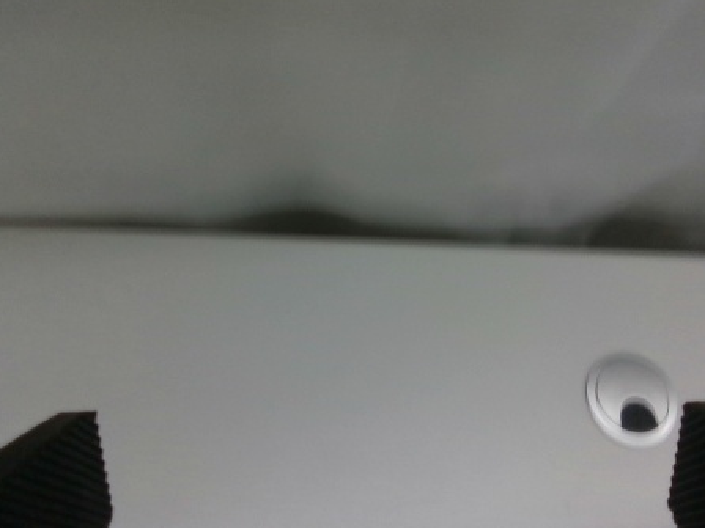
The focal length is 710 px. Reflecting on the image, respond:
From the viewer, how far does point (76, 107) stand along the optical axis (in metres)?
0.368

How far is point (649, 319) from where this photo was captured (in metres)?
0.463

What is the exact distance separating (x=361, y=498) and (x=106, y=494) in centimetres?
29.4

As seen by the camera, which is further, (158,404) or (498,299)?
(498,299)

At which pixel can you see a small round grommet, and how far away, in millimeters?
(631, 398), 436 millimeters

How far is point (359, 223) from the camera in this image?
50.0 cm

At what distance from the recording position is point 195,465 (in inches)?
15.66

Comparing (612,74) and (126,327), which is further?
(126,327)

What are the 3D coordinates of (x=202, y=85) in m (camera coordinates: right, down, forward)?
(-0.076, -0.090, 0.361)

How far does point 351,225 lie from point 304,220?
3.4cm

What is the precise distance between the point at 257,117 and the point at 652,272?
28.2 centimetres

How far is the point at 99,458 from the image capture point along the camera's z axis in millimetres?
118

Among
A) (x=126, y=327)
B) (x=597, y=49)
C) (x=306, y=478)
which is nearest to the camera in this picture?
(x=597, y=49)

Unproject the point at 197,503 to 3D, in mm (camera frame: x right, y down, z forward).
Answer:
(-84, 131, 388)

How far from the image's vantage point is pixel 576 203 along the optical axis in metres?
0.500

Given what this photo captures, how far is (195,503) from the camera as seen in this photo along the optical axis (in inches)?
15.27

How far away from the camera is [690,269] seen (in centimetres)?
48.3

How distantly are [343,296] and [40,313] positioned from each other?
0.185 metres
